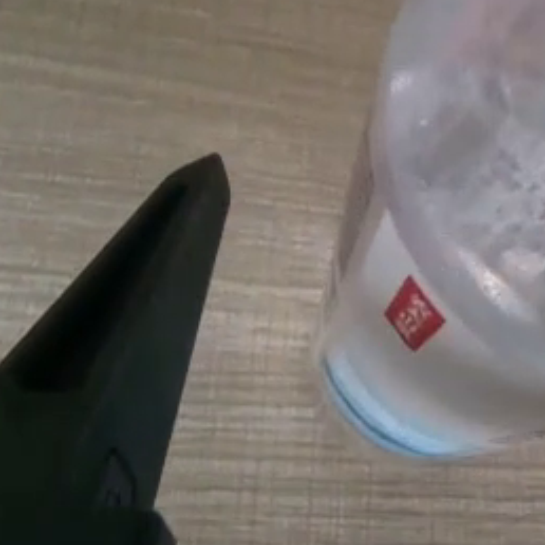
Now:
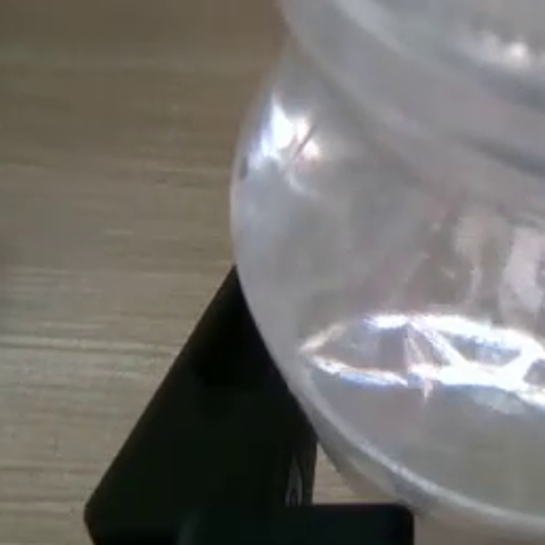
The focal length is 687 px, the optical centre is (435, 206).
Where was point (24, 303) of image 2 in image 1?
out of view
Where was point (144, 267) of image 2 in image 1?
out of view
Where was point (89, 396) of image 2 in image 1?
out of view
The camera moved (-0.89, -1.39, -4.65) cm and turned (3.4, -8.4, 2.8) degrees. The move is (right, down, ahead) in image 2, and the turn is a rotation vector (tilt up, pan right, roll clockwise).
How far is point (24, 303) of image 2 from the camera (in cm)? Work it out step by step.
Match in image 1: out of view, so can't triangulate
Depth: about 25.4 cm
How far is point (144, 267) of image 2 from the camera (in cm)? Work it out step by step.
Match in image 1: out of view, so can't triangulate
Depth: about 26.3 cm
